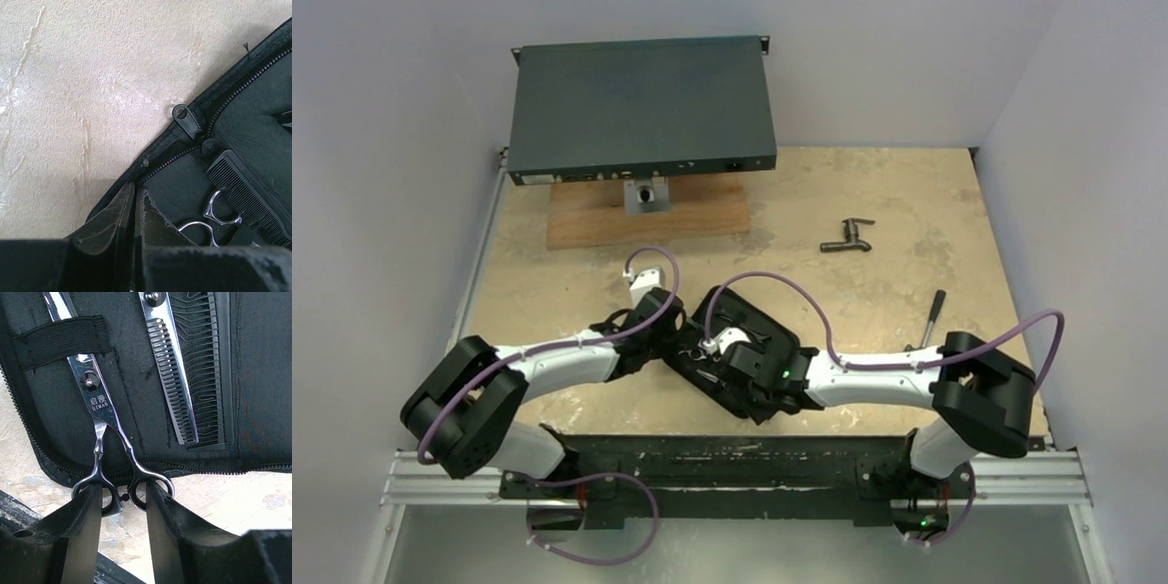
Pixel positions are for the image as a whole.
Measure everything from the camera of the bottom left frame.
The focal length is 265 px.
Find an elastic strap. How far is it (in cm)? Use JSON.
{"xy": [58, 337], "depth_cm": 11.6}
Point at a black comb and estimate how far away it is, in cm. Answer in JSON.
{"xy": [210, 365], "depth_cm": 12.0}
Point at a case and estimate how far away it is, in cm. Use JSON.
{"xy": [277, 401], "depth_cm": 12.5}
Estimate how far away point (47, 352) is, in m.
0.118
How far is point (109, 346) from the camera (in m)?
0.119
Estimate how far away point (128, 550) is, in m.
0.178
